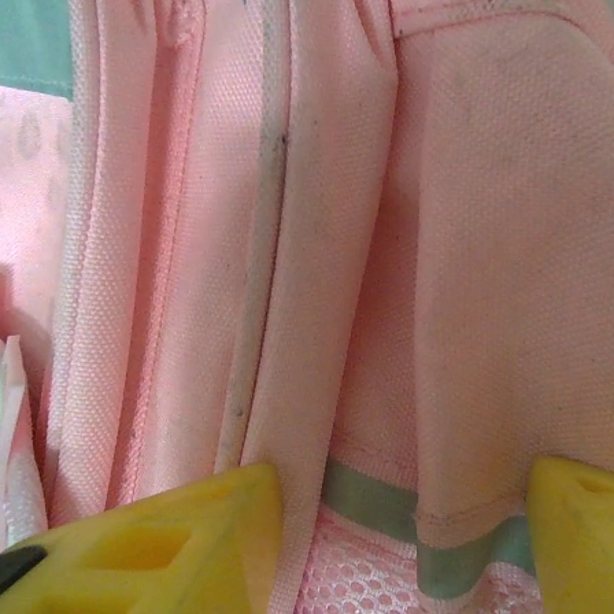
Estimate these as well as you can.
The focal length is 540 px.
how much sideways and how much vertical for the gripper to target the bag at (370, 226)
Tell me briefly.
Needs 0.5 centimetres to the left and 4.2 centimetres up to point at the bag at (370, 226).
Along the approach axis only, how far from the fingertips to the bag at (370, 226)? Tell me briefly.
Approx. 1.7 centimetres.
